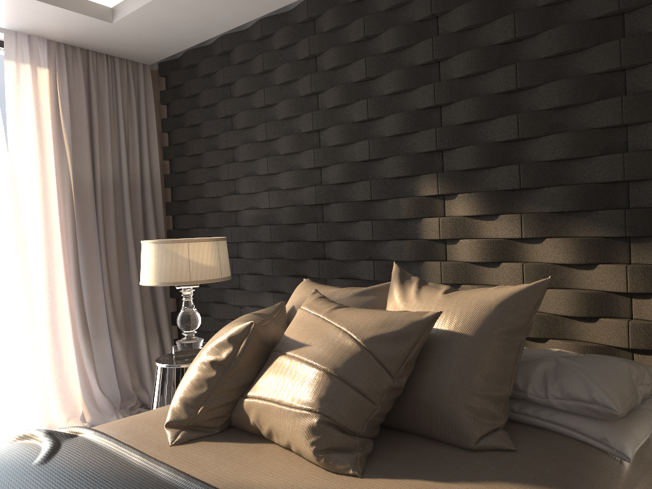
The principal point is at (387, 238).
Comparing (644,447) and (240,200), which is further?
(240,200)

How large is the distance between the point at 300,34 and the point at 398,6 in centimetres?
69

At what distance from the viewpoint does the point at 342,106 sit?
2898 mm

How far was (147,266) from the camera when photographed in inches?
111

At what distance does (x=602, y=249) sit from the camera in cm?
206

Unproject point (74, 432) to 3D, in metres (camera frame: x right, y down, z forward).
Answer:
(-1.03, 0.63, 1.83)

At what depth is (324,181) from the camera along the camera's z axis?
302 centimetres

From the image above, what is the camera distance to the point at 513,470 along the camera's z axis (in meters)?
1.46

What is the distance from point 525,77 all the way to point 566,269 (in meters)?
0.77

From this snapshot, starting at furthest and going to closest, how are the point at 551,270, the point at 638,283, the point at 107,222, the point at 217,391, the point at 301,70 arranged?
the point at 107,222 → the point at 301,70 → the point at 551,270 → the point at 638,283 → the point at 217,391

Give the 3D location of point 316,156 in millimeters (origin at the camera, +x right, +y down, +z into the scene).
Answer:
(-382, -439, 2997)

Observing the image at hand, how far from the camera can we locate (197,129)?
3.81 metres

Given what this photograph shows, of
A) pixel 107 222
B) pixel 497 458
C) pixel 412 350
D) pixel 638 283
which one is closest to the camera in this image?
pixel 497 458

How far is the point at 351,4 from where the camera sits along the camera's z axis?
9.20ft

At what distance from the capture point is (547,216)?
219cm

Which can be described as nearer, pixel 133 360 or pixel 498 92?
pixel 498 92

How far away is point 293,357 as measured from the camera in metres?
1.68

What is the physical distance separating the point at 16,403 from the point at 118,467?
2.35 m

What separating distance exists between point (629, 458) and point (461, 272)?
107 cm

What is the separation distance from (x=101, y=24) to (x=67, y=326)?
6.00 ft

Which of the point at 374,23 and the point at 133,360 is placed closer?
the point at 374,23

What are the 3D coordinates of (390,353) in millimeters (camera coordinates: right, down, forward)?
(8, 331, 1617)

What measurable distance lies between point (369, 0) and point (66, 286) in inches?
101
